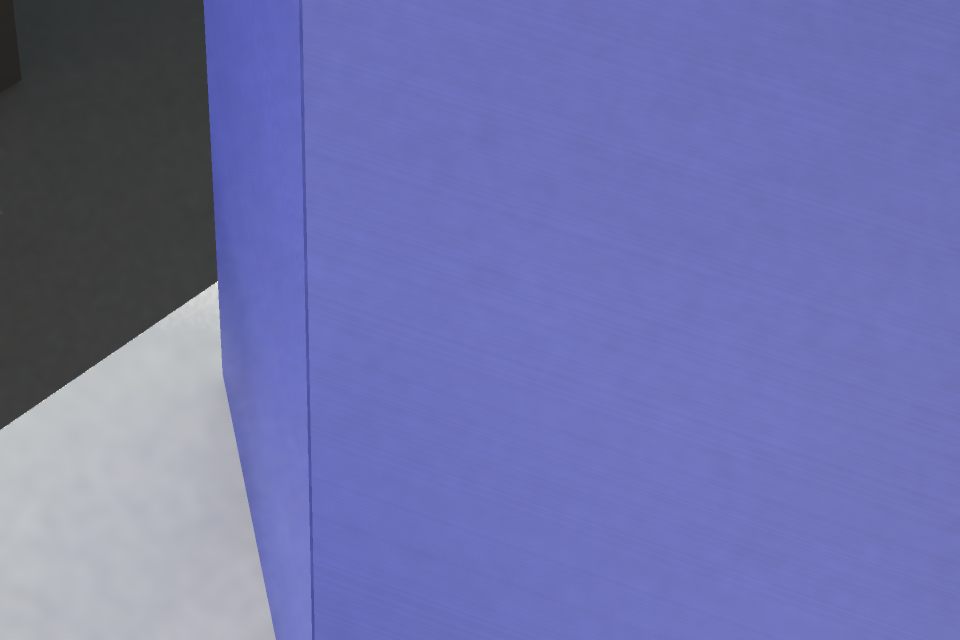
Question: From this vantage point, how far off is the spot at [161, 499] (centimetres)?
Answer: From the lens, the spot at [161, 499] is about 117.0 centimeters away.

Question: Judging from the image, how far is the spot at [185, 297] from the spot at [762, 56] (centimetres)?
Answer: As the crow flies, the spot at [185, 297] to the spot at [762, 56] is 160.0 centimeters.

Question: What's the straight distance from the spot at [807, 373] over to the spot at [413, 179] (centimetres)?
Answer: A string stretched from the spot at [807, 373] to the spot at [413, 179] would measure 12.5 centimeters.

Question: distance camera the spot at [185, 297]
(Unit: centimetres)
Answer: Along the camera's viewing axis, the spot at [185, 297] is 226.3 centimeters out.

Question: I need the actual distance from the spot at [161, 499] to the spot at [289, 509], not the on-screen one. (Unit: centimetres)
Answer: The 3D distance between the spot at [161, 499] and the spot at [289, 509] comes to 19.8 centimeters.

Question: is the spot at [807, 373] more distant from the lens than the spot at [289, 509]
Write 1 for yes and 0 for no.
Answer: 0

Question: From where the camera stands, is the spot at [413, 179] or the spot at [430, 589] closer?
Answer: Of the spot at [413, 179] and the spot at [430, 589], the one in front from the camera's view is the spot at [413, 179].

